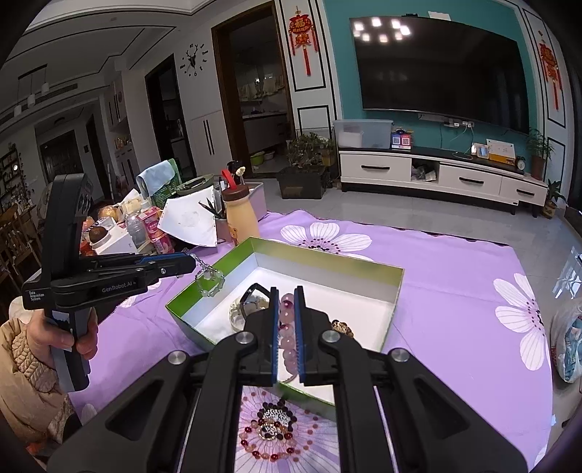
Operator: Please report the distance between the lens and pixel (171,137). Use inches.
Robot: 142.1 in.
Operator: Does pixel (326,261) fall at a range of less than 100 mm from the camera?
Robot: No.
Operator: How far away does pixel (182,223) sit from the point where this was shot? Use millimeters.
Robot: 521 mm.
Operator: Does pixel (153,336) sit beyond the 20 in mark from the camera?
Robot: No.
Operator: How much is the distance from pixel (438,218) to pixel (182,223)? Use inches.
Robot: 61.7 in.
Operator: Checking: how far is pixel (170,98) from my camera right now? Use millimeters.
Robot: 3369 mm.
